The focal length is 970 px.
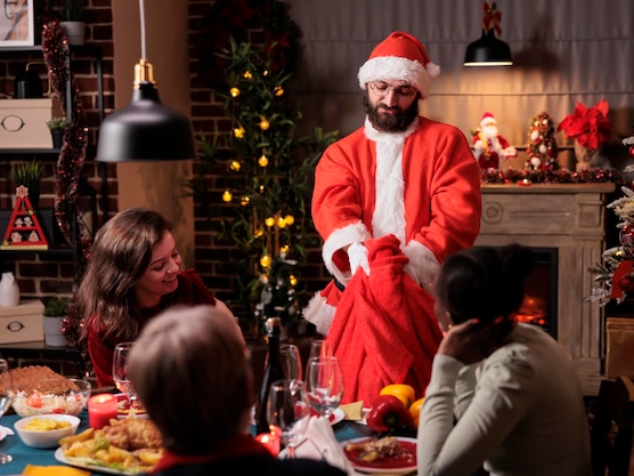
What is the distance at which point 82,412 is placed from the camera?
89.9 inches

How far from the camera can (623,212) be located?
4.11m

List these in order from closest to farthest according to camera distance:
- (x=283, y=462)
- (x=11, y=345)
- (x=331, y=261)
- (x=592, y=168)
1. (x=283, y=462)
2. (x=331, y=261)
3. (x=11, y=345)
4. (x=592, y=168)

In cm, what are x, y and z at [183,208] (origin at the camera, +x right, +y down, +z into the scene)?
(-76, -17, 553)

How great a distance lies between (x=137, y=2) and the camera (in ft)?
15.7

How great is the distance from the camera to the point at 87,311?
2673 millimetres

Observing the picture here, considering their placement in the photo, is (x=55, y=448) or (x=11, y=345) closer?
(x=55, y=448)

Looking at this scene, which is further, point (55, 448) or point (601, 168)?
point (601, 168)

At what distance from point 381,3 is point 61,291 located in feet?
7.89

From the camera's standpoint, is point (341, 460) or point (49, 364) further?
point (49, 364)

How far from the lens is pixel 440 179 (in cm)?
360

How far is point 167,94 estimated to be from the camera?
523 centimetres

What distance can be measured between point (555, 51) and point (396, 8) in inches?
35.9

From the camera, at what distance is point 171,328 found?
1.31m

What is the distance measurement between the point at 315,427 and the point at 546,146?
145 inches

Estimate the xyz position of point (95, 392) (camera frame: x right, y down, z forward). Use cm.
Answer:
(-55, 38, 242)

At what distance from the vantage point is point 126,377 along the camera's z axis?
216 cm

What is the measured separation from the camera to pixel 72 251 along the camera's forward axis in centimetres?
418

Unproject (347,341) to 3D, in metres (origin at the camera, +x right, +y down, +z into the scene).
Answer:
(0.10, 0.35, 3.29)

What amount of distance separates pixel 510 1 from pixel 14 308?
3.06m

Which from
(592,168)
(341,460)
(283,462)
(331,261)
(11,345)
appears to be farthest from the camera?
(592,168)

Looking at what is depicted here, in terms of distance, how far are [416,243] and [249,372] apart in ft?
6.93

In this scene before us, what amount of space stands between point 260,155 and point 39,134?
1345mm
